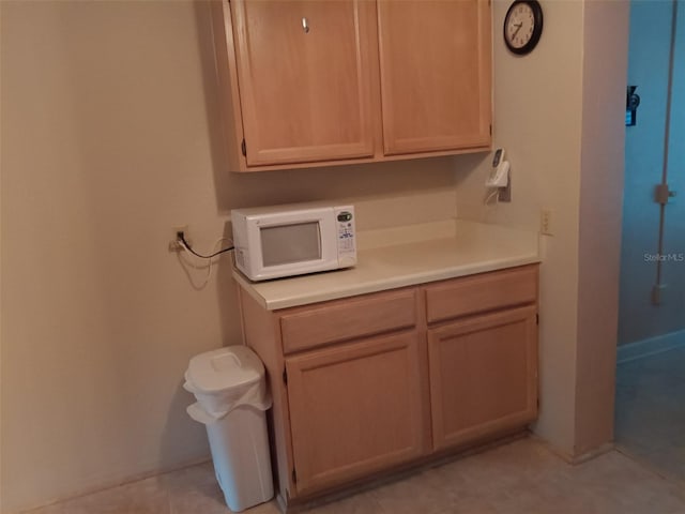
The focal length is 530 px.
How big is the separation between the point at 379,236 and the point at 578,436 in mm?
1269

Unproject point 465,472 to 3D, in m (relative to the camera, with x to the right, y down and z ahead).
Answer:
(0.53, 0.93, 2.31)

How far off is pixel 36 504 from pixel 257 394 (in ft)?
3.69

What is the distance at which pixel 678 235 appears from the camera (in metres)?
3.27

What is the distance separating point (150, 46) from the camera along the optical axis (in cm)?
217

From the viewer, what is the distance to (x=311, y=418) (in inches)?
79.4

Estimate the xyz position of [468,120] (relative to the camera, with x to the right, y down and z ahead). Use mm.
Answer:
(569, -617, 2420)

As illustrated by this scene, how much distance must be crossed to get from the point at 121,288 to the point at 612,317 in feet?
6.93

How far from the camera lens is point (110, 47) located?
2.11 metres

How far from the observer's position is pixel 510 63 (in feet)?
7.59

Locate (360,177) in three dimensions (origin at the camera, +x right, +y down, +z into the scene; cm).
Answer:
(9, -39, 262)

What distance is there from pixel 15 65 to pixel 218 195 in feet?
2.91

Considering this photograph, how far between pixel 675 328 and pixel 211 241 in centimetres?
296

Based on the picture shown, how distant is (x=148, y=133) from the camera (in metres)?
2.22

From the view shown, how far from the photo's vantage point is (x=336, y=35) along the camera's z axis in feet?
6.97

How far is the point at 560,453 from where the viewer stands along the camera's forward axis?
238cm

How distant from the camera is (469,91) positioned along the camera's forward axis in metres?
2.40

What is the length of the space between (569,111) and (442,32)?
2.13ft
